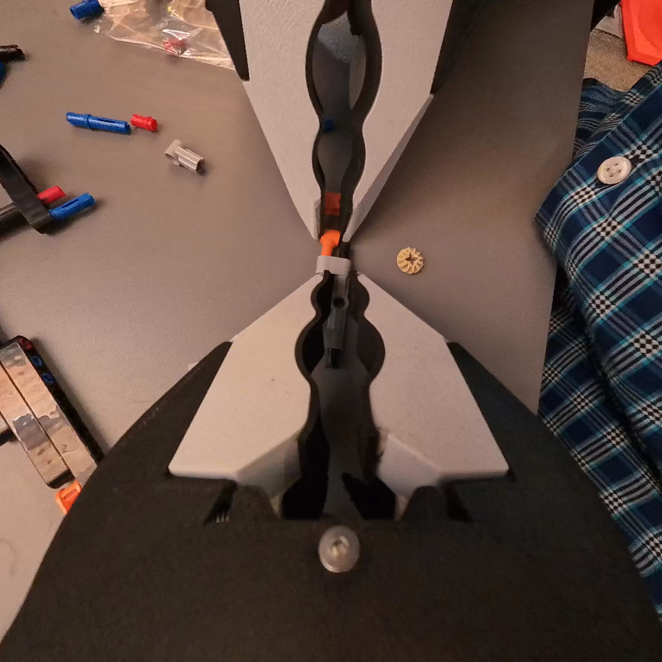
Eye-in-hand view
Judging from the image, how far is the orange connector at (328, 243) from pixel (586, 255) (metres)? Format: JSON
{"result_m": 0.107}
The tan gear at (409, 260) is how far from the grey table at (156, 302) (metres)? Format: JSON
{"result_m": 0.113}
I'd like the distance from the camera to pixel (257, 622). Report lengths in metres. Format: JSON
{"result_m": 0.045}
Can you tell how far the grey table at (156, 302) is from the camera (metres)? Format: JSON
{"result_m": 0.143}
